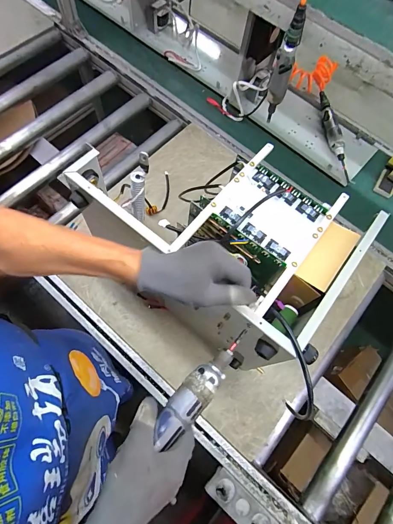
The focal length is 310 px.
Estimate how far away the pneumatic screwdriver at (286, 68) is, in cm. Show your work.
Edges: (301, 0), (267, 122)
True size across the view: about 28.2 cm
Size in pixels = sqrt((301 - 267)^2 + (122 - 0)^2) = 127 px
Depth = focal length * true size / size in pixels = 310 * 28.2 / 127 = 68.8 cm
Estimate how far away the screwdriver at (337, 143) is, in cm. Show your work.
Edges: (321, 90), (347, 184)
True size across the view: about 28.9 cm
Size in pixels = sqrt((347 - 321)^2 + (184 - 90)^2) = 98 px
Depth = focal length * true size / size in pixels = 310 * 28.9 / 98 = 91.4 cm
